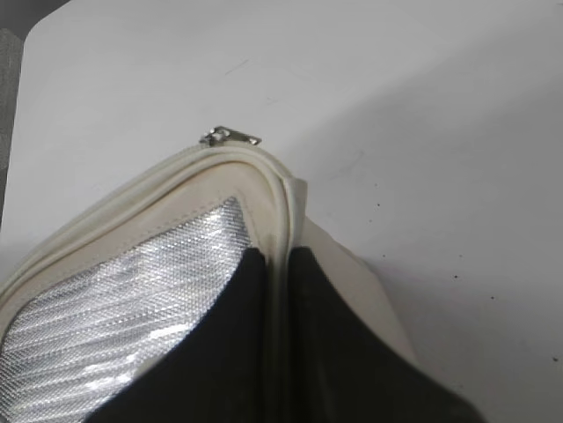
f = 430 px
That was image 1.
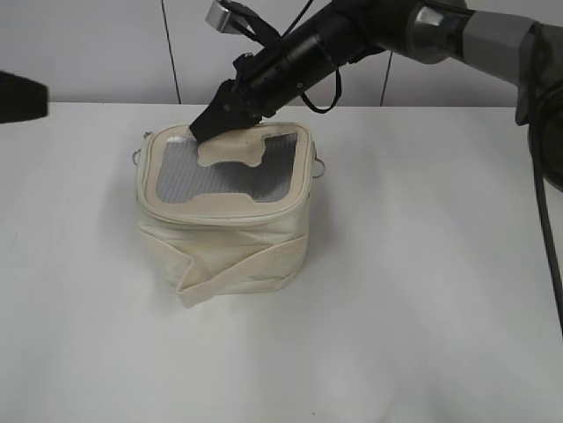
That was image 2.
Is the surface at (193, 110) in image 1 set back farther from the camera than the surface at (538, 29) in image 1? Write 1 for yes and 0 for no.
1
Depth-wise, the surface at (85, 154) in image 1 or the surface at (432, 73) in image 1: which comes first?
the surface at (432, 73) in image 1
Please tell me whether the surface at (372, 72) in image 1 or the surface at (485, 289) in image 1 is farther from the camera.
the surface at (372, 72) in image 1
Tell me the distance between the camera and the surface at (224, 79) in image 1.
around 15.8 in
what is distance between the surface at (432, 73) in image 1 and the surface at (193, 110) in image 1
around 8.4 in
